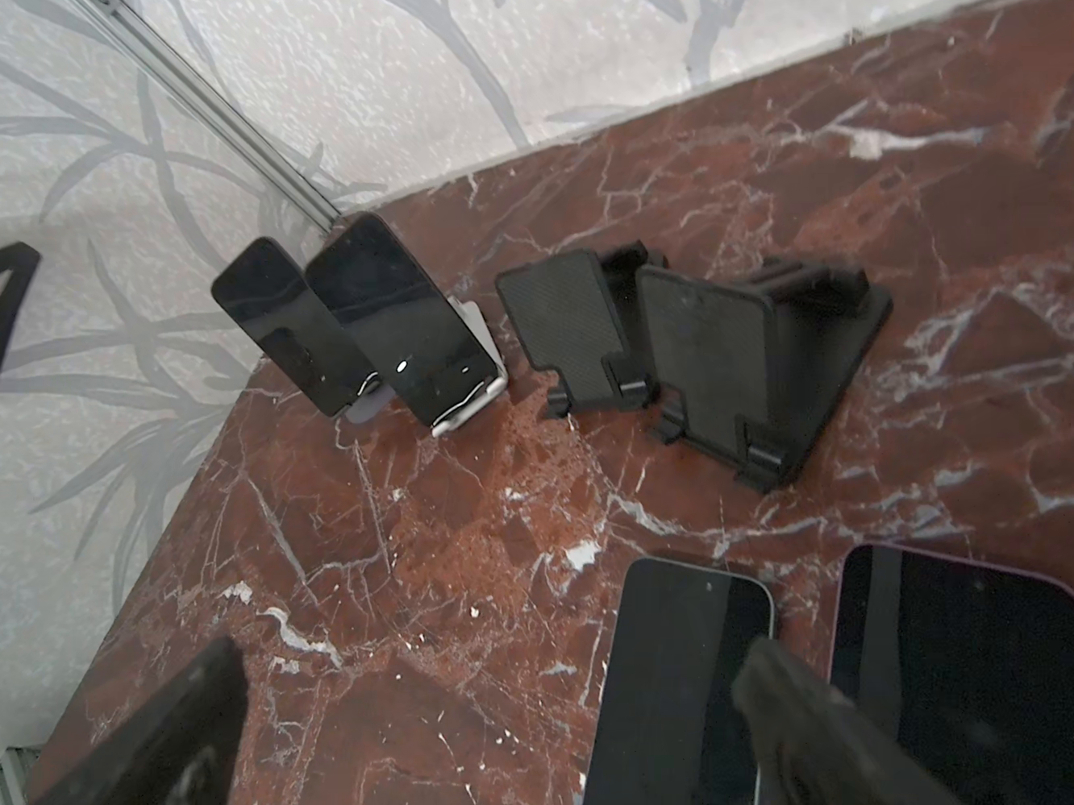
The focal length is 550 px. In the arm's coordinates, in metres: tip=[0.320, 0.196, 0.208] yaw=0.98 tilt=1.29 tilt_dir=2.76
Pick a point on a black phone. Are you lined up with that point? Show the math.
Black phone: at (261, 293)
Spot straight below the gripper: (781, 788)
Error right in the picture ≈ -0.261 m
Error up in the picture ≈ 0.316 m
Picture right, in the arm's axes = (cos(yaw), sin(yaw)) = (cos(0.98), sin(0.98)) = (0.557, 0.830)
Picture up, in the arm's axes = (-sin(yaw), cos(yaw)) = (-0.830, 0.557)
Move = error right × picture right + error up × picture up = -0.261 × (0.557, 0.830) + 0.316 × (-0.830, 0.557) = (-0.408, -0.041) m
New position = tip + move = (0.320, 0.196) + (-0.408, -0.041) = (-0.088, 0.155) m
Distance to move = √((-0.408)² + (-0.041)²) = 0.410 m
Lined up (within 0.02 m)? 0.410 ≥ 0.02, so no
